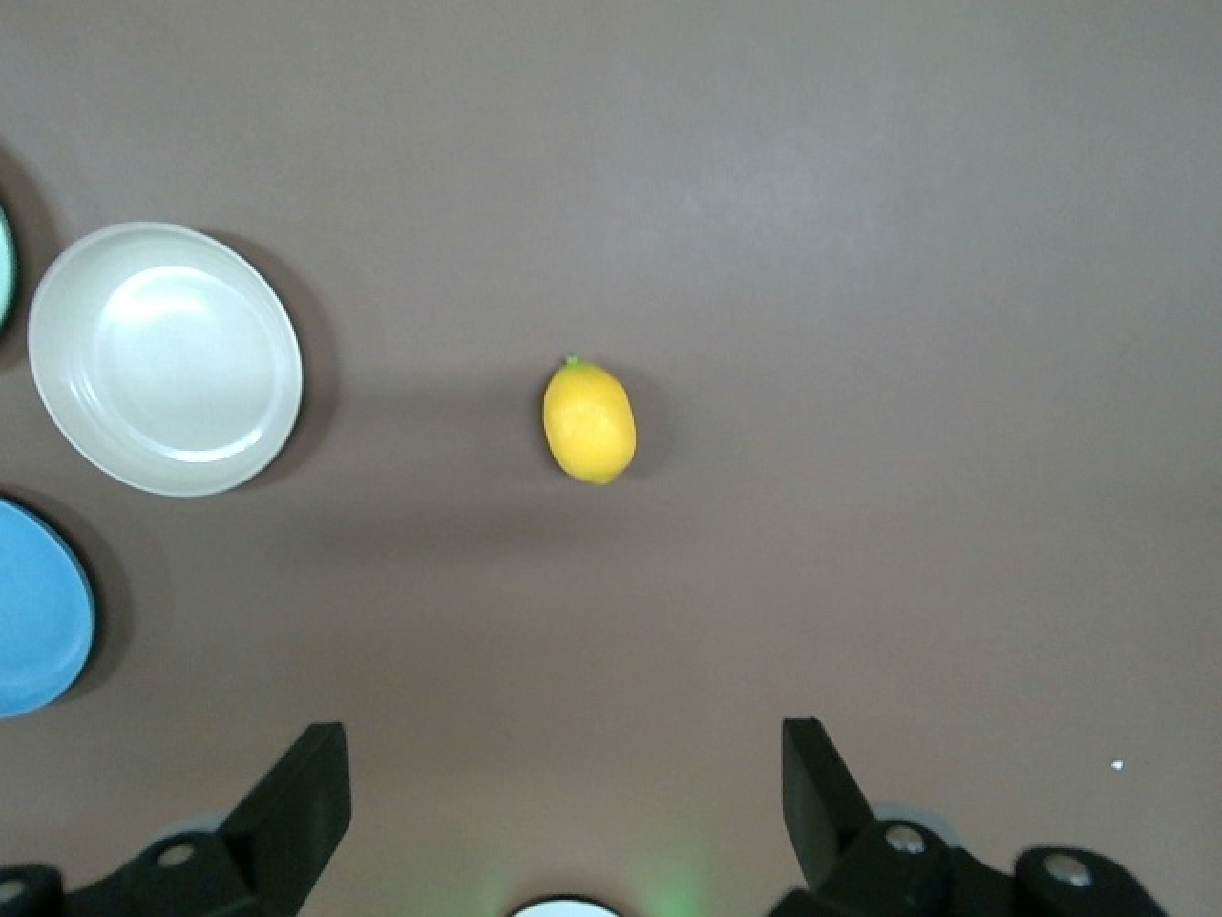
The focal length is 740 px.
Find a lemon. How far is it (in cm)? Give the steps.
Pixel: (587, 409)
Edge pixels: (589, 363), (589, 482)
Size in pixels = 482 - 363 = 119 px
Actual size ~ 8.2 cm
Depth = focal length * actual size / size in pixels = 740 * 8.2 / 119 = 51.0 cm
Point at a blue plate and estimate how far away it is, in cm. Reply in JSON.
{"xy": [44, 583], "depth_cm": 59.3}
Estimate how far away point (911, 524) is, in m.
0.574
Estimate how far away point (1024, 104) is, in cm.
50.1
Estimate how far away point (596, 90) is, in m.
0.505
